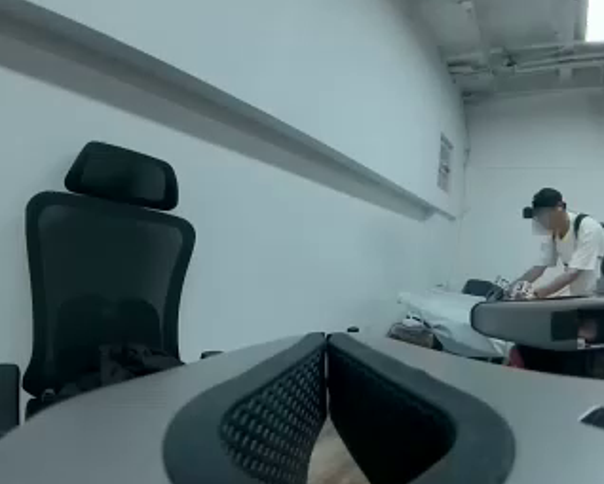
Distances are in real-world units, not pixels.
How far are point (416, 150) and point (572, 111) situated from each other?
2.091m

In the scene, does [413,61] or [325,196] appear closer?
[325,196]

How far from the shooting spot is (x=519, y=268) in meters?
2.502

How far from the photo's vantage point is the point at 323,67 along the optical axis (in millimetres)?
1172

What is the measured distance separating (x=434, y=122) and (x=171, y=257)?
7.439ft

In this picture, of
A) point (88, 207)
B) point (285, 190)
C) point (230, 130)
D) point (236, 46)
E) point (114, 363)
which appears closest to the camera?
point (114, 363)

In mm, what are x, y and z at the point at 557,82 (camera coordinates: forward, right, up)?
(2097, 2744, 1615)

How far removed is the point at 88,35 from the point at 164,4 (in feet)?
0.813

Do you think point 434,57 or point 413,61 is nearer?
point 413,61

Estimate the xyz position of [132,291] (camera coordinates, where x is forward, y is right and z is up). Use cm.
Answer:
(80.7, -50.8, -15.9)

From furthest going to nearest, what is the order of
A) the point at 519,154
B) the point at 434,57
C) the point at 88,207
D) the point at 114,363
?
the point at 519,154
the point at 434,57
the point at 88,207
the point at 114,363

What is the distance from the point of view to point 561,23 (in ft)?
4.663

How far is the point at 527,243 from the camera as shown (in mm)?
2461

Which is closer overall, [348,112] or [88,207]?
[88,207]

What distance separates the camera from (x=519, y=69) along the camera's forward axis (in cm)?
201.0

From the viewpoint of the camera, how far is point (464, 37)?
191.9cm

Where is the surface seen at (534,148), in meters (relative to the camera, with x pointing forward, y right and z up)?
(2.402, 2.483, 0.918)

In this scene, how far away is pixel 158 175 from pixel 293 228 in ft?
2.282

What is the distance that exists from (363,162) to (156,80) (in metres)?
1.081

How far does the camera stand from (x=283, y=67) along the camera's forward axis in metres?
1.014

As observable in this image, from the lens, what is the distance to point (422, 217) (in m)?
2.485

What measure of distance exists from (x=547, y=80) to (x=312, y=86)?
292.9 cm

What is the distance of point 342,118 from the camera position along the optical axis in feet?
4.310
